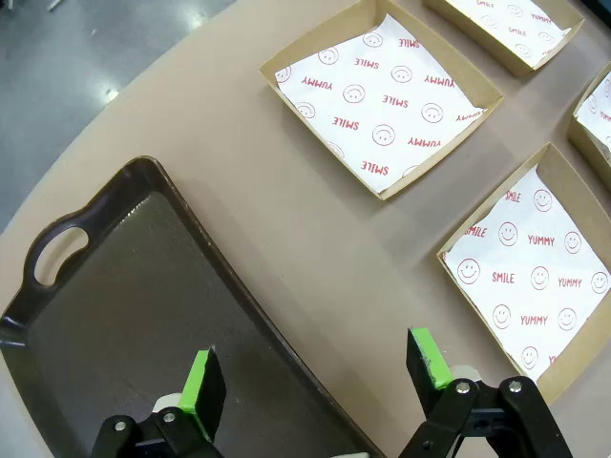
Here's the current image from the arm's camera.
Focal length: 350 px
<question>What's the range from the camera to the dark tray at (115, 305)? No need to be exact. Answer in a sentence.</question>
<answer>By my estimate, the dark tray at (115, 305) is 0.26 m from the camera.</answer>
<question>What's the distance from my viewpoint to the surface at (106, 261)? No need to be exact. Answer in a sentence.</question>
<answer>The distance between the lens and the surface at (106, 261) is 0.27 m.</answer>
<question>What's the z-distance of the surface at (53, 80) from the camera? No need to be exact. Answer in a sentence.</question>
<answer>The surface at (53, 80) appears at a camera distance of 1.05 m.</answer>
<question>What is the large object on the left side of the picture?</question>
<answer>A dark tray with a handle</answer>
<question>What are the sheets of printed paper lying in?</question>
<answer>The sheets of printed paper are lying in open cardboard boxes.</answer>
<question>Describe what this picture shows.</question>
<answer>A dark tray with a handle sits on a beige table near several cardboard boxes lined with white paper printed in red, with black and green gripper fingers at the bottom edge.</answer>
